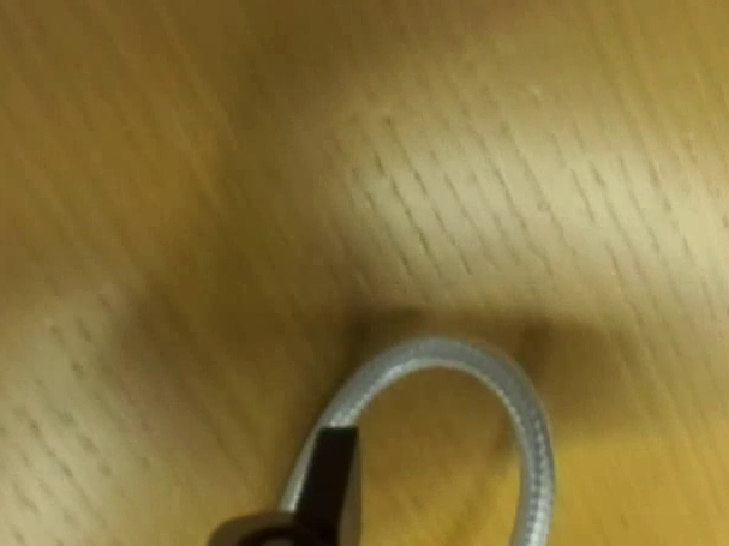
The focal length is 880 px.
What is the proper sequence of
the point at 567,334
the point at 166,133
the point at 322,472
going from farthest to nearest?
the point at 567,334
the point at 166,133
the point at 322,472

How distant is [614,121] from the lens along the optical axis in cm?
18.1

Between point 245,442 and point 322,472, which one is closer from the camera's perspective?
point 322,472

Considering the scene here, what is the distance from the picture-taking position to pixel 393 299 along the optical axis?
18.2cm

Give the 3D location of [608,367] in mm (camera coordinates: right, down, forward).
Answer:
(55, 21, 193)

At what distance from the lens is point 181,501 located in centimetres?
18.3

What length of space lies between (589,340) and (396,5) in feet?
0.265

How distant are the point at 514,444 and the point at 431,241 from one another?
0.165ft

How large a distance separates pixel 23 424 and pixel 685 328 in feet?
0.462

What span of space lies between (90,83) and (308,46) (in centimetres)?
4.0

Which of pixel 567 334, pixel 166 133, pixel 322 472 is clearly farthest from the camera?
pixel 567 334

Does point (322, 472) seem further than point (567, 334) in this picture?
No

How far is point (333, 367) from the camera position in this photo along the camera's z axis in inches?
7.18

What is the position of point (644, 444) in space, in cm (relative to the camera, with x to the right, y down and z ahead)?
(6.5, 4.0, 19.8)

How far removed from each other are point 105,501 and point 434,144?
0.321ft

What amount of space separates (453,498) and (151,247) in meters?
0.084

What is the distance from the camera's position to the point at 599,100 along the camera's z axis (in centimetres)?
18.0

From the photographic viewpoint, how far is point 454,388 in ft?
0.616

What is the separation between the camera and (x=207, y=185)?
0.171 metres

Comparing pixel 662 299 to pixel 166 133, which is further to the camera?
pixel 662 299

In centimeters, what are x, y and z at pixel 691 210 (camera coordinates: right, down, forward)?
(7.1, -1.4, 18.8)

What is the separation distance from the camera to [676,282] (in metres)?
0.192

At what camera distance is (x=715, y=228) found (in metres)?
0.190
